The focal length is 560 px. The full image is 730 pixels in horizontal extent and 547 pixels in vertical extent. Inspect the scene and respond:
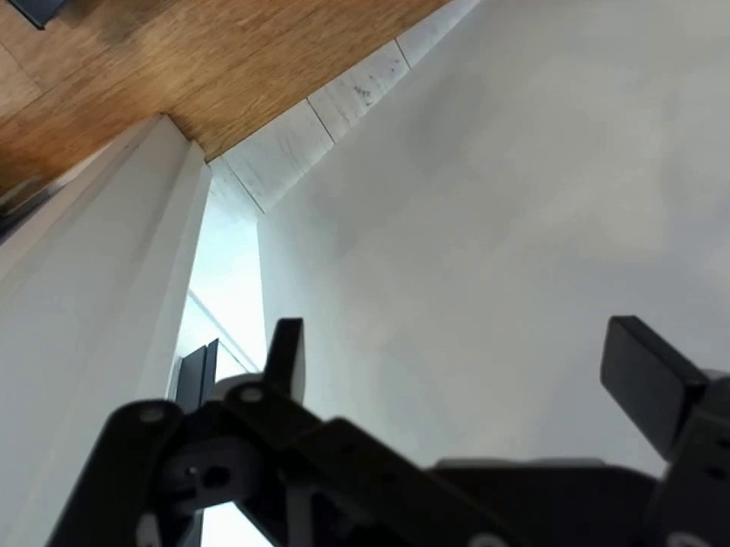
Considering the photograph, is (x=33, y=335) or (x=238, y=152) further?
(x=238, y=152)

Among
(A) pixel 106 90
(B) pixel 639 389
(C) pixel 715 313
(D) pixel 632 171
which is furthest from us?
(A) pixel 106 90

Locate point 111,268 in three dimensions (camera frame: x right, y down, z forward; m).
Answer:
(-0.220, -0.004, 0.478)

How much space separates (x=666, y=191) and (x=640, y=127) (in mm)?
90

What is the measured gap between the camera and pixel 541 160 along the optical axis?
514 mm

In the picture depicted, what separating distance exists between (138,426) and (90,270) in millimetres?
393

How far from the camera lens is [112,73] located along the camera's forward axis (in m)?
1.01

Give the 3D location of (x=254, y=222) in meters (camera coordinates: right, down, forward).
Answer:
(-0.222, -0.101, 1.110)

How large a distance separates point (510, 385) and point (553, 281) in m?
0.09

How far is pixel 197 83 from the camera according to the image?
1038mm

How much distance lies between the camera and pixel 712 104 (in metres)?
0.41

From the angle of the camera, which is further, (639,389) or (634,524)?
(639,389)

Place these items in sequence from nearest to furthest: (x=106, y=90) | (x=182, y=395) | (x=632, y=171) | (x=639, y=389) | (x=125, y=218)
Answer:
1. (x=639, y=389)
2. (x=632, y=171)
3. (x=125, y=218)
4. (x=182, y=395)
5. (x=106, y=90)

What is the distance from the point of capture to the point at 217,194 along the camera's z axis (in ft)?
3.54

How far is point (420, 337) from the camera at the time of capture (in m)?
0.45

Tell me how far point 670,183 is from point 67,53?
1015mm

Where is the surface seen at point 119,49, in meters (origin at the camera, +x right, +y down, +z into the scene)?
(-0.445, -0.405, 1.001)

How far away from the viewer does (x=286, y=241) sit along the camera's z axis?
883mm

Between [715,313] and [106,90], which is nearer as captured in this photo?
[715,313]

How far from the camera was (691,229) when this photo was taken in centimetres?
34.4

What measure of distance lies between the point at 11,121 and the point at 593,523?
3.966 feet

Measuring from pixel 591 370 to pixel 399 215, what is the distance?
353 millimetres

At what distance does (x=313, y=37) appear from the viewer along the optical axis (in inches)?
40.45
